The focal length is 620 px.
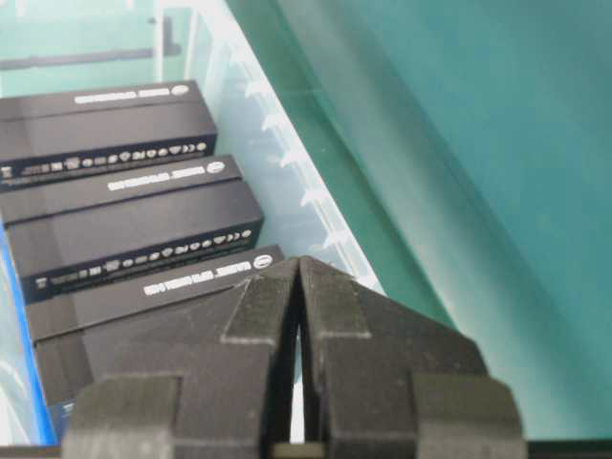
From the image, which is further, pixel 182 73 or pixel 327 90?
pixel 327 90

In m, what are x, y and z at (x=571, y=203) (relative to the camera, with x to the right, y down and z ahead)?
(0.187, -0.024, 0.431)

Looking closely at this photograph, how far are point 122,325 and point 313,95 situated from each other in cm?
39.5

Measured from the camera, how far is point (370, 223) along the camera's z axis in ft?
1.84

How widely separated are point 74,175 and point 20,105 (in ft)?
0.18

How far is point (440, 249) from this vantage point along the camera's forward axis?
0.53 meters

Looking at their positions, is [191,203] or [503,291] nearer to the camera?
[191,203]

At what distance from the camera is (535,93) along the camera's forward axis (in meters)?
0.44

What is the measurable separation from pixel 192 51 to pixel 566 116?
26.7cm

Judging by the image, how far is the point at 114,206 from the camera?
0.36m

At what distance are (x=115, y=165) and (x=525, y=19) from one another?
300mm

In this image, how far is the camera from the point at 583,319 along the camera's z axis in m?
0.44

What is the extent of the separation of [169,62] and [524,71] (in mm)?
261

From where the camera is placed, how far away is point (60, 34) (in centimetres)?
41.9

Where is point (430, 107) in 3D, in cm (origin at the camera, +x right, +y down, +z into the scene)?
(11.2, -11.4, 54.3)

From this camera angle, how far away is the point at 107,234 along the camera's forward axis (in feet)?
1.15

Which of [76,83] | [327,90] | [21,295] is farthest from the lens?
[327,90]

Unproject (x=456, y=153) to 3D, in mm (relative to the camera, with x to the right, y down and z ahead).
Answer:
(130, -71, 525)

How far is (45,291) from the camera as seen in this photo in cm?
33.9

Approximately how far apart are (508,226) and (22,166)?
0.35 meters

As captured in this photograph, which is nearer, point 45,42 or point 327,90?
point 45,42

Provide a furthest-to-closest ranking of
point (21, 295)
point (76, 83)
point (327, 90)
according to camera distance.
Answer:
point (327, 90) > point (76, 83) > point (21, 295)

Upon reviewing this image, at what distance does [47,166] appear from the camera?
0.38 m
